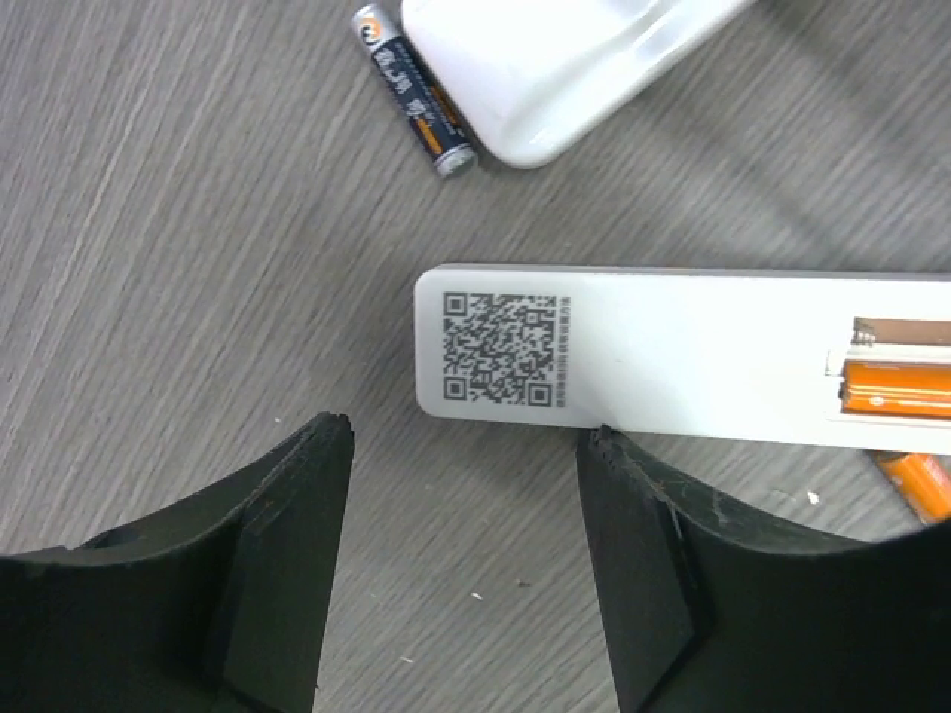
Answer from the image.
Measured at the fingertips, my distance to the orange battery @ x=886, y=389 is 93 mm.
To line up with the white casing @ x=728, y=355, the gripper must shift right.
From the viewpoint of this photo, the white casing @ x=728, y=355 is 120 mm away.
